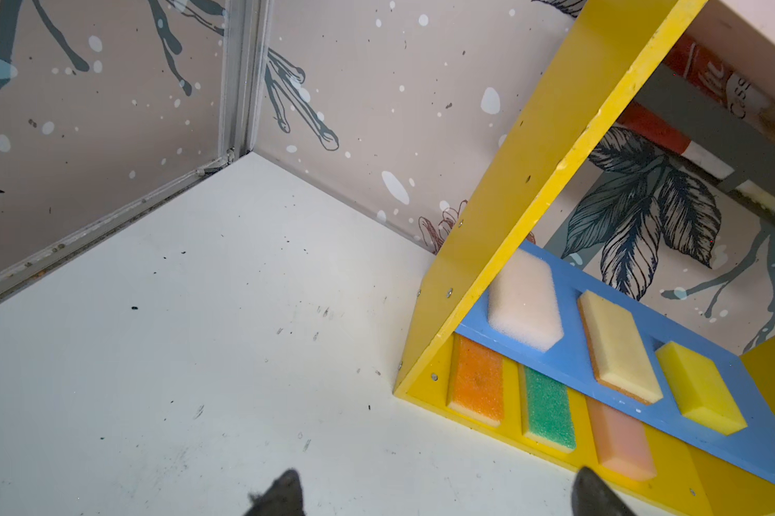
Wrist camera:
Question: How far to go forward till I'm level with the green sponge seen at (546, 421)?
Answer: Looks like 10.5 in.

Question: In order to align with the pale yellow sponge seen at (703, 397), should the arm translate left or right?
Answer: Going by the photo, right.

Question: Relative to my gripper, is the green sponge seen at (546, 421) on the left or the right?
Answer: Should be right.

Question: Am I to the right of the orange sponge seen at (477, 364), meaning I should slide left? True or false?
Answer: False

